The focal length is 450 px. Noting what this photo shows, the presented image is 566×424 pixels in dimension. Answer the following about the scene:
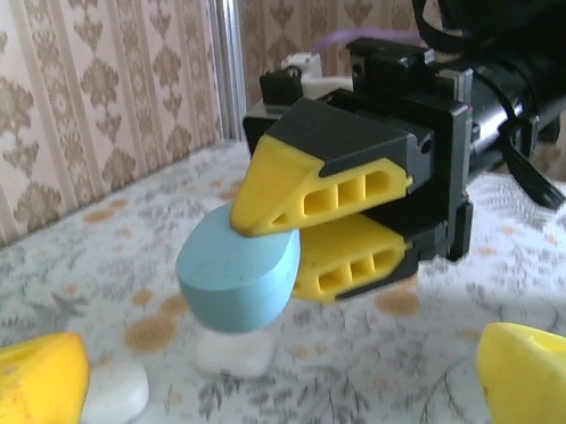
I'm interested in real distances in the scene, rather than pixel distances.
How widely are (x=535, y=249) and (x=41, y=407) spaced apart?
0.50 meters

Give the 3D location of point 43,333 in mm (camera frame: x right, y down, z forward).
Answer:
(-212, 108, 391)

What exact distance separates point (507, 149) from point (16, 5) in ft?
1.84

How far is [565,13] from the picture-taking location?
0.712 ft

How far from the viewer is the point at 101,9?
0.60m

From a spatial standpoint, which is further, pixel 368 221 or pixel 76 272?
pixel 76 272

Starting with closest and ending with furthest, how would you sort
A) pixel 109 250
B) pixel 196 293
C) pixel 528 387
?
pixel 528 387 → pixel 196 293 → pixel 109 250

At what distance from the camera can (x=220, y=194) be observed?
63.9 cm

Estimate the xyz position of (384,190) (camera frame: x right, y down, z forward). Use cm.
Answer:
(3.7, -0.8, 16.4)

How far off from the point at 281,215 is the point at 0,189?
507 mm

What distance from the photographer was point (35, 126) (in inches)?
21.82

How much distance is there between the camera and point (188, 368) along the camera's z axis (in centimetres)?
34.9

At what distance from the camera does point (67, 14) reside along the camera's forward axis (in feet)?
1.84

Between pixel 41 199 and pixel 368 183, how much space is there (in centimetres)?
54.4

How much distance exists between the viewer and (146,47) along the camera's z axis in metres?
0.69

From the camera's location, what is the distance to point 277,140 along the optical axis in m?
0.17

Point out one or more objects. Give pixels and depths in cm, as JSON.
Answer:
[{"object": "pale blue pebble-shaped charging case", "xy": [236, 280], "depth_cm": 14.2}]

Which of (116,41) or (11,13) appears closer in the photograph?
(11,13)
